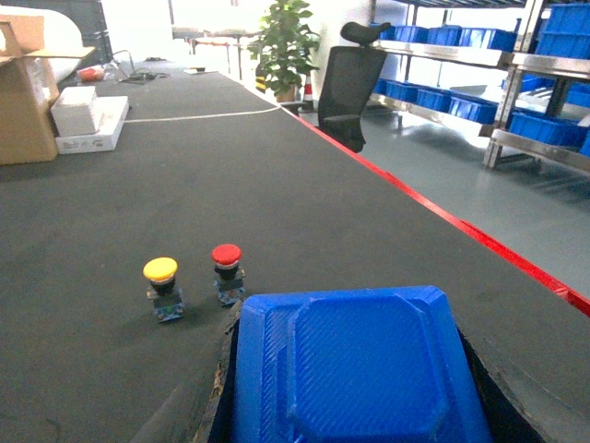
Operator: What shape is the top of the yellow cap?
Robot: Round
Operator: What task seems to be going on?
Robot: A gripper seems to be moving a blue object over a dark table.
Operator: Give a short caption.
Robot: Blue object held above a dark tabletop
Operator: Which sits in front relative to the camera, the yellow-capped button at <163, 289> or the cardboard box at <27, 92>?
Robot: the yellow-capped button
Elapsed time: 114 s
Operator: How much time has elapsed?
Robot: 114 seconds have elapsed.
